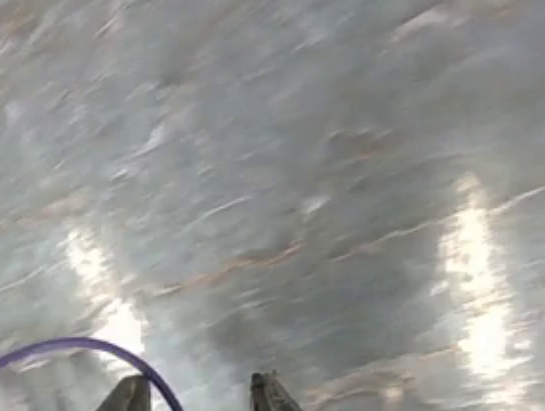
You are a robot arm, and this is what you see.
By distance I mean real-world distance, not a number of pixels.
Prompt: need distance point [88, 269] to point [240, 380]
Round it.
Response: About 4 centimetres.

Prompt: How far is point [149, 326] from where the picture was taken? Round it.
Response: About 18 centimetres.

Prompt: distance from camera to point [193, 86]? Round it.
Response: About 17 centimetres.

Prompt: Depth estimate for point [290, 76], please. Round it.
Response: About 17 centimetres.

Prompt: In this picture, how far from the camera is point [538, 64]? Round it.
Response: About 16 centimetres.

